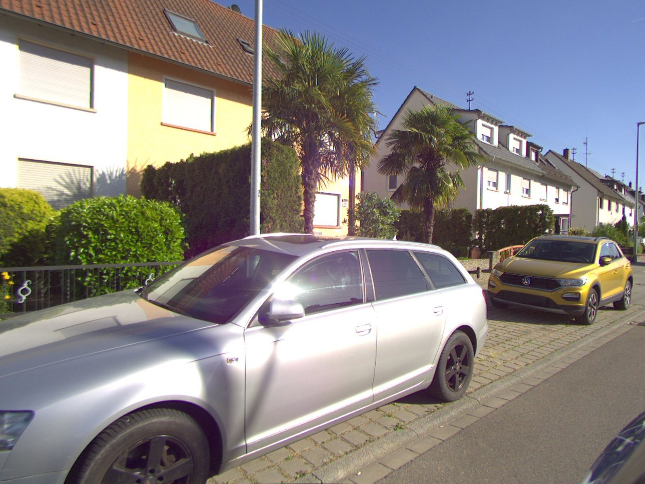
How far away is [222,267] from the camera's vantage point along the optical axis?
283 cm

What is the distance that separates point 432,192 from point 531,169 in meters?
21.5

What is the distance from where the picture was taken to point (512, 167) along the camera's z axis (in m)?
27.4

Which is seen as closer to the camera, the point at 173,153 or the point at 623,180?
the point at 173,153

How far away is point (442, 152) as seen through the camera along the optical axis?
12.4m

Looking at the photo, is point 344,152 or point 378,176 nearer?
point 344,152

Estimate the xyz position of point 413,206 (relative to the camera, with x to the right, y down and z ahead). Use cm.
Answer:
(297, -113, 1327)

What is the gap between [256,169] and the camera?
20.3 ft

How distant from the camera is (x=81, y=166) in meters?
10.0

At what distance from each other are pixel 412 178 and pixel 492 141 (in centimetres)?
1673

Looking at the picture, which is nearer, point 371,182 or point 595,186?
point 371,182

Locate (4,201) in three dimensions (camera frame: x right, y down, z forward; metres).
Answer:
(-4.49, -0.55, 5.47)

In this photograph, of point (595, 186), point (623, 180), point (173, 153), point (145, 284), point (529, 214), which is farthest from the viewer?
point (623, 180)

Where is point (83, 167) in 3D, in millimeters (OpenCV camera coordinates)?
(-6157, -1834, 10063)

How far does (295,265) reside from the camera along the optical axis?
2714 mm

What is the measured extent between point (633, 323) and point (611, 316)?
486 mm

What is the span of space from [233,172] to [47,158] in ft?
19.5

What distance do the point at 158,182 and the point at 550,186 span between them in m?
32.1

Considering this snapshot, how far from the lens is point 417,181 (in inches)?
475

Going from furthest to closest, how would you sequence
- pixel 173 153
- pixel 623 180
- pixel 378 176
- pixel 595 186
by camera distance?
pixel 623 180 → pixel 595 186 → pixel 378 176 → pixel 173 153

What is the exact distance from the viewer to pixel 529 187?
30256 millimetres

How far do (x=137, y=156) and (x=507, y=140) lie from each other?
25961 millimetres

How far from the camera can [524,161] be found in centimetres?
2699
